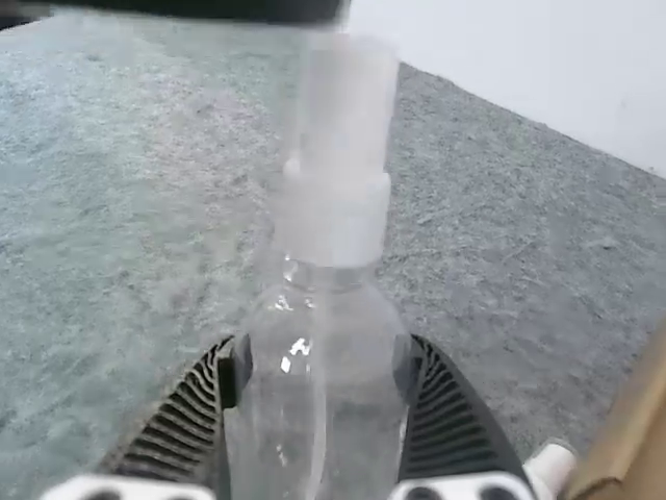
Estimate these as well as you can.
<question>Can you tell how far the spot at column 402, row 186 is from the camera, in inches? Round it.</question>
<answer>14 inches from the camera.</answer>
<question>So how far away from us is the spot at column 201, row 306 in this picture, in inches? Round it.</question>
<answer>It's about 11 inches away.</answer>
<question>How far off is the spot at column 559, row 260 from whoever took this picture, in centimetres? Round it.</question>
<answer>That's 32 centimetres.</answer>
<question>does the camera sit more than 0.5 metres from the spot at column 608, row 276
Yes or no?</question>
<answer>no</answer>
